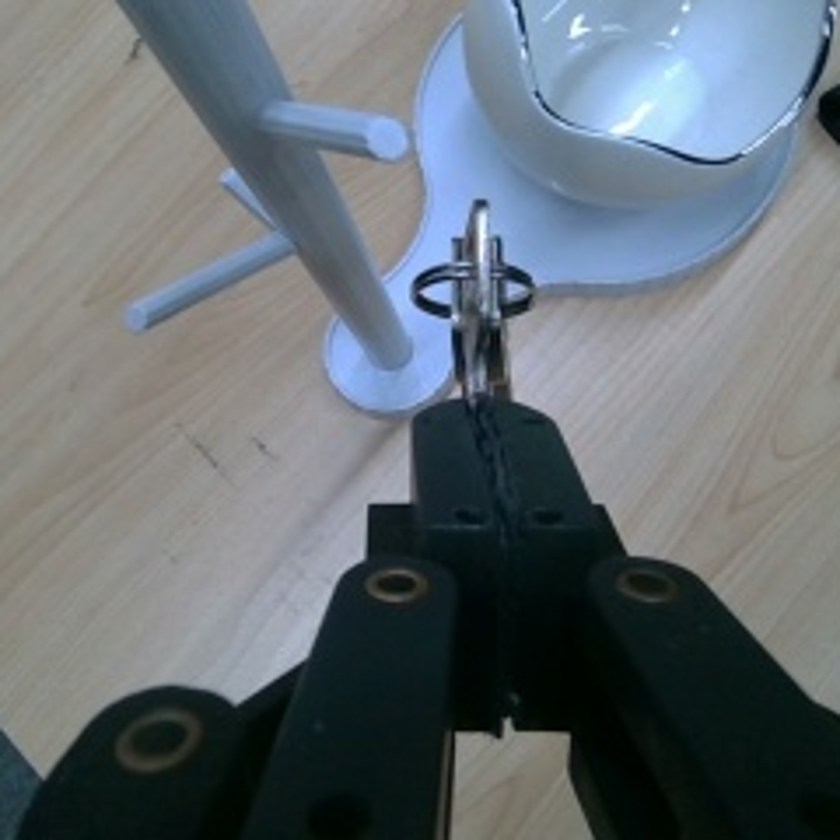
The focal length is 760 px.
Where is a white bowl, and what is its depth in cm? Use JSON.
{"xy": [638, 92], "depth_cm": 33.8}
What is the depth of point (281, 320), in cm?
35.3
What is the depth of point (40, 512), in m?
0.348
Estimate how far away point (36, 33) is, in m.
0.408
